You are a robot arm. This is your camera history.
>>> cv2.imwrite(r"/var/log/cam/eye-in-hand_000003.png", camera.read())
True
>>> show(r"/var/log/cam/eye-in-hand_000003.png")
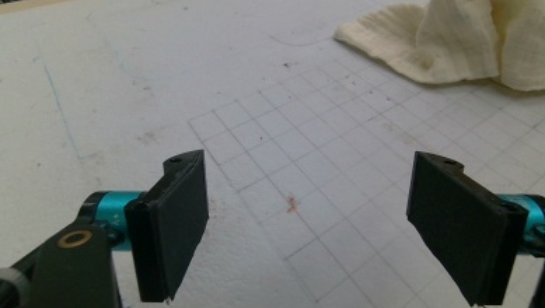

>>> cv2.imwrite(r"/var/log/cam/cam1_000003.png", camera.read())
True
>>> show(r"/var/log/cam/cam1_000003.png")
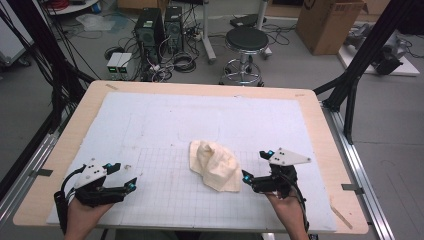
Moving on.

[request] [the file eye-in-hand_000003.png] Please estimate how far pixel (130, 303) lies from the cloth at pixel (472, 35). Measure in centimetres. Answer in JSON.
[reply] {"value_cm": 28.6}
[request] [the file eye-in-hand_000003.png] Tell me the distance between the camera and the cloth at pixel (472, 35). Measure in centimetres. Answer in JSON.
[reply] {"value_cm": 23.1}
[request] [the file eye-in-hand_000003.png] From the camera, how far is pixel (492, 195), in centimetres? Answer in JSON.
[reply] {"value_cm": 7.3}
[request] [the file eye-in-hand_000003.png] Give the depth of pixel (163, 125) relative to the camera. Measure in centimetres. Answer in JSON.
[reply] {"value_cm": 21.2}
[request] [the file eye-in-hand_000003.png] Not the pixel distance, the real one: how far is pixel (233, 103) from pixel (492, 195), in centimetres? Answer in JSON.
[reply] {"value_cm": 18.1}
